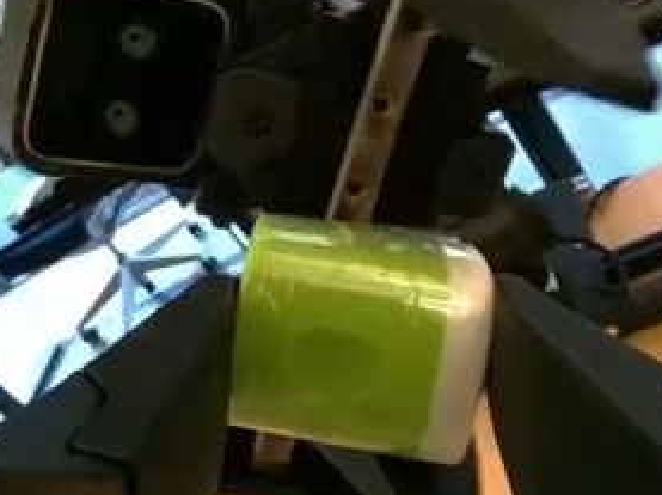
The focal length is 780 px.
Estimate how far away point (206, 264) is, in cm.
307.8
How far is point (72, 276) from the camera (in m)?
3.780
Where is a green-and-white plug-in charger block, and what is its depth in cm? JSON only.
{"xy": [362, 297], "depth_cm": 10.4}
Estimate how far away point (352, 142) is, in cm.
17.1
